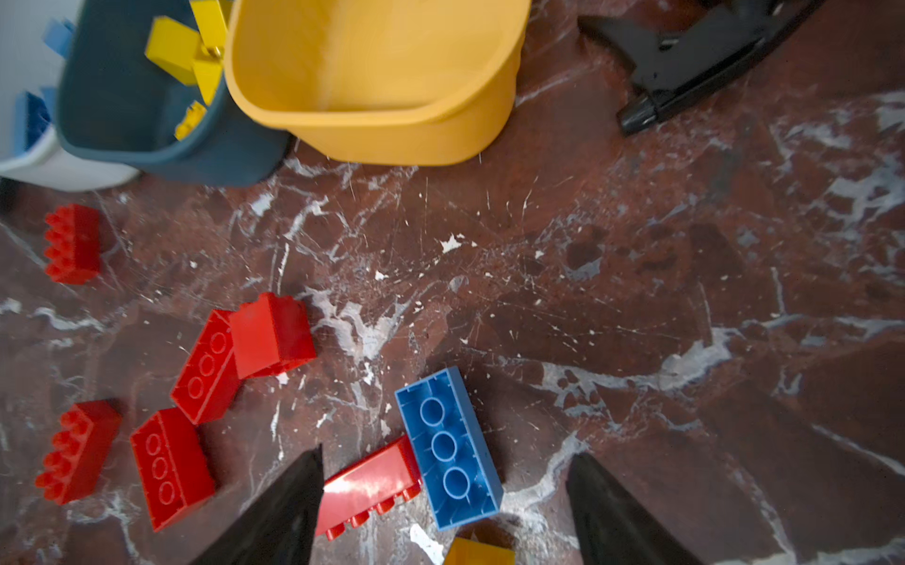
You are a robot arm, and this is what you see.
Question: Would the blue lego @ <460, 475> make it through a 2 centimeters-wide passage? (Y/N)
Answer: N

Question: Pick the farther one: the blue lego @ <460, 475> or the yellow tub.
Answer: the yellow tub

